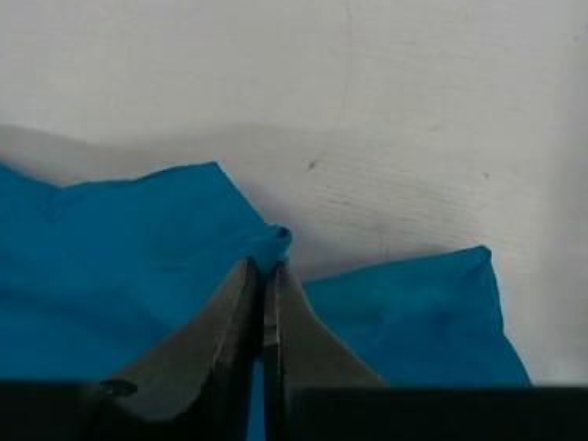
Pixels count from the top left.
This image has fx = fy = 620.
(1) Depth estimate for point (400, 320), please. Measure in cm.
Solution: 28.9
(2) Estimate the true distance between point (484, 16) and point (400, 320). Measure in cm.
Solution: 16.9
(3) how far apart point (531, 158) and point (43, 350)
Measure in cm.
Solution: 27.5
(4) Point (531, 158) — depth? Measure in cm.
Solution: 32.2
